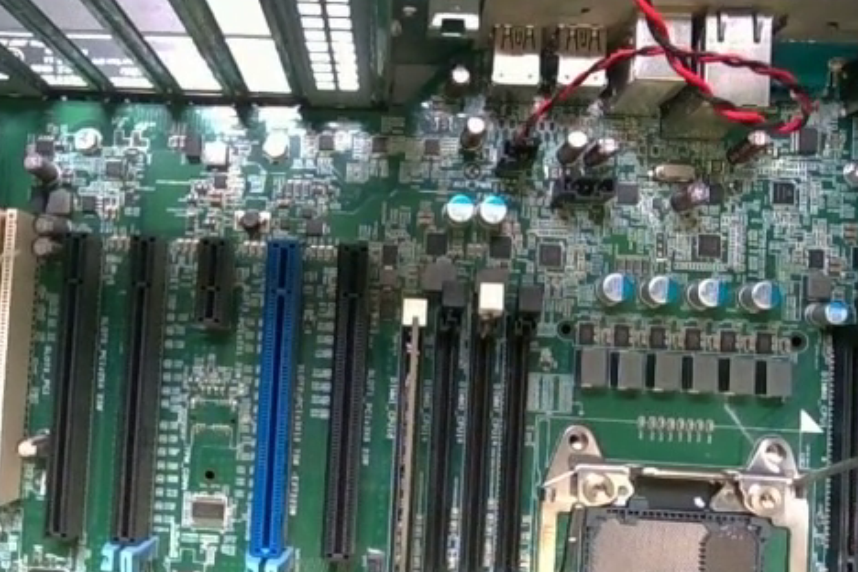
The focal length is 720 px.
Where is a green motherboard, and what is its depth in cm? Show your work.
Position in the image: (673, 389)
Opposite edges: (24, 430), (827, 427)
Span in the image = sqrt((827 - 24)**2 + (430 - 427)**2) = 803 px
Real span ~ 23.6 cm
Distance = focal length * real span / span in the image = 720 * 23.6 / 803 = 21.2 cm
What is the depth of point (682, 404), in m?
0.21
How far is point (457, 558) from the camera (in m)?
0.21
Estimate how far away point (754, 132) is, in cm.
20.0
